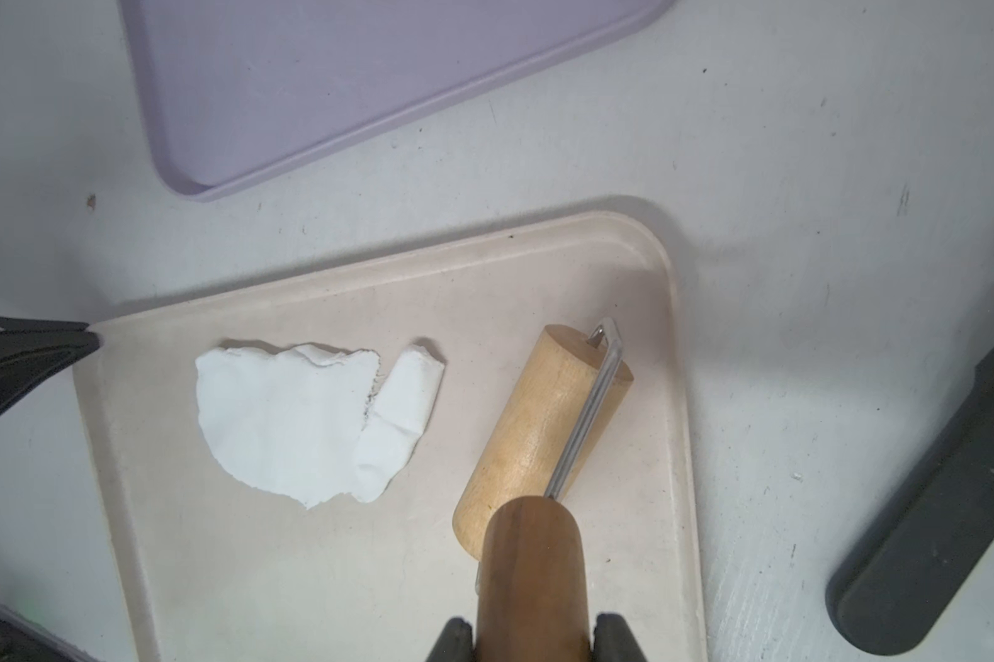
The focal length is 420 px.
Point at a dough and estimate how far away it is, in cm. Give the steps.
Pixel: (304, 426)
Opposite edges: (319, 347), (322, 503)
Apparent size = sqrt((322 - 319)^2 + (503 - 347)^2) = 156 px
Physical size: about 8.7 cm
Distance from the camera = focal length * physical size / apparent size = 420 * 8.7 / 156 = 23.4 cm
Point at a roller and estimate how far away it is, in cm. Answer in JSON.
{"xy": [540, 433], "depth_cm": 15.5}
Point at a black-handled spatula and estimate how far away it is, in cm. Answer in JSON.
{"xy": [952, 518], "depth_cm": 15.7}
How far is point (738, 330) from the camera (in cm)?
18.3
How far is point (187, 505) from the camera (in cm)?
29.2
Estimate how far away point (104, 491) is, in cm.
30.3
